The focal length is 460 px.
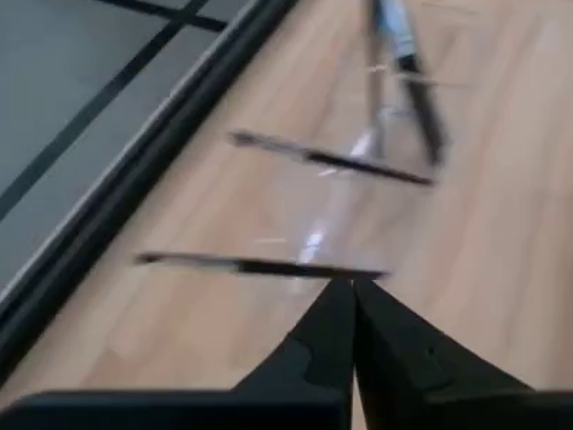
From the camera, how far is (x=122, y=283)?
25.9 cm

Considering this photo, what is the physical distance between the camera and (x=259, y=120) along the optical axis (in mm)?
319

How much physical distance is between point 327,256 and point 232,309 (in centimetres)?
5.9

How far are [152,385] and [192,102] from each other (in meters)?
0.184

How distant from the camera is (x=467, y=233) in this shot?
0.833ft

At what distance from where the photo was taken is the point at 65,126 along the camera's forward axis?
1636 millimetres

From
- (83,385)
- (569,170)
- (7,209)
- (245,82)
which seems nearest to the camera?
(83,385)

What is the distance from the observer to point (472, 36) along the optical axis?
341 mm

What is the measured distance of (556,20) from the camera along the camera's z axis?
13.36 inches

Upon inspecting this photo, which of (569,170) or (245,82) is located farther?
(245,82)

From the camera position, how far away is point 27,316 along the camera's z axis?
0.810 feet

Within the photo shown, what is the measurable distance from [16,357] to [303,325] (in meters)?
0.223

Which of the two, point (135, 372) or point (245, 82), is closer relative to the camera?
point (135, 372)

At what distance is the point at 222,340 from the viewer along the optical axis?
9.32 inches

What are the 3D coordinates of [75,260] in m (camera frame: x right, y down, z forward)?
(-0.118, 0.026, 0.265)

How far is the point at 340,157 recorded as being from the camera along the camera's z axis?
294 millimetres

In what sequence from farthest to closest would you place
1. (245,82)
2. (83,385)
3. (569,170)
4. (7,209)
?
(7,209) > (245,82) > (569,170) > (83,385)

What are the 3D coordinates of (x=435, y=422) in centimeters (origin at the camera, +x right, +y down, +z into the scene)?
(1.8, 2.5, 5.4)

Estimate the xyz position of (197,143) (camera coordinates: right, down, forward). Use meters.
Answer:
(-0.059, -0.047, 0.313)

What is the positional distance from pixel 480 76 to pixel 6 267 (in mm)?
1426

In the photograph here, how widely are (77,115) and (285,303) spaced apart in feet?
5.379

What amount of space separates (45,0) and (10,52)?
33.3cm
